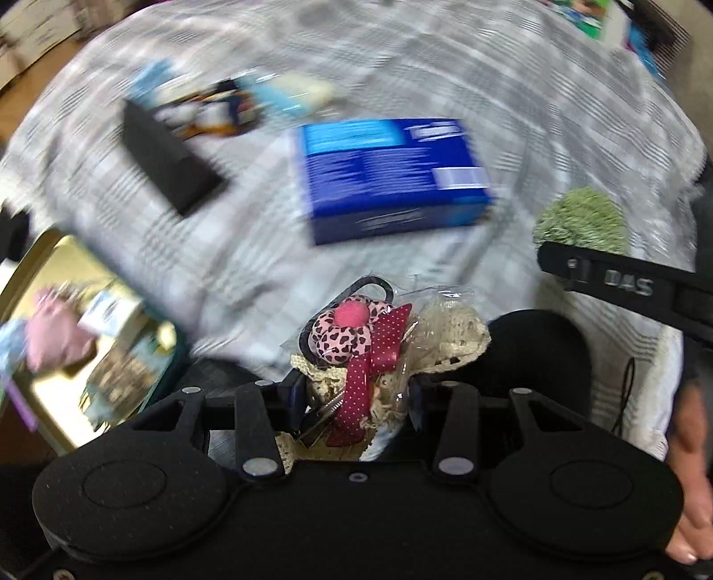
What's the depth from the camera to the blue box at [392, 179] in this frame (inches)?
I'd say 9.2 inches.

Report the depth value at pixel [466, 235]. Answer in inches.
11.1 inches or so.

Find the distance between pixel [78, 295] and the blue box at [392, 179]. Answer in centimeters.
Roughly 37.6 centimeters in a straight line.

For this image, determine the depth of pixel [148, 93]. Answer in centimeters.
The depth is 29.6 centimeters.

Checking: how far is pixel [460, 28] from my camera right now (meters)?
Somewhere near 0.451 meters.

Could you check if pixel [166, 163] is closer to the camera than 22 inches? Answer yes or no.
yes

